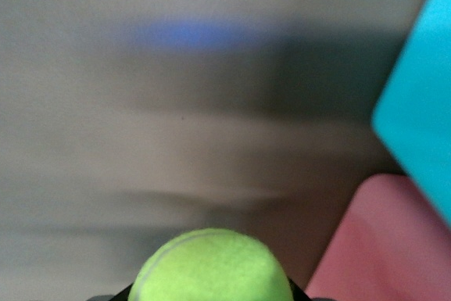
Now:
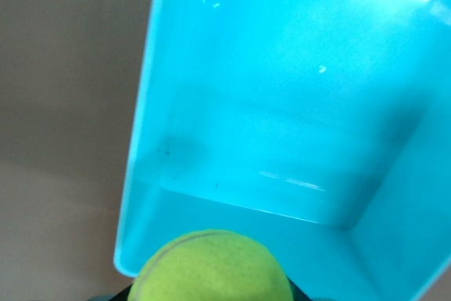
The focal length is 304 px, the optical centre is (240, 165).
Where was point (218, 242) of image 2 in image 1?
moved
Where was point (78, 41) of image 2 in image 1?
out of view
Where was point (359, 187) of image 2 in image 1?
out of view
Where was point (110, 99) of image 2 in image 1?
out of view
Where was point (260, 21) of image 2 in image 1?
out of view
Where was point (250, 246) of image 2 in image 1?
moved
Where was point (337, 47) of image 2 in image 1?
out of view
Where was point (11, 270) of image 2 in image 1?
out of view
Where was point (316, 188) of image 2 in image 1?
out of view
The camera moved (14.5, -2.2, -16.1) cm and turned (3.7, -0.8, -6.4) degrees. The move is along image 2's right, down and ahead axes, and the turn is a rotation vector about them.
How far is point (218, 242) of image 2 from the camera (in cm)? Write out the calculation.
Match in image 1: it moved, so can't triangulate
Depth ≈ 12.5 cm
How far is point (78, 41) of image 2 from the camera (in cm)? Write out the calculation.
Match in image 1: out of view, so can't triangulate
Depth ≈ 23.2 cm
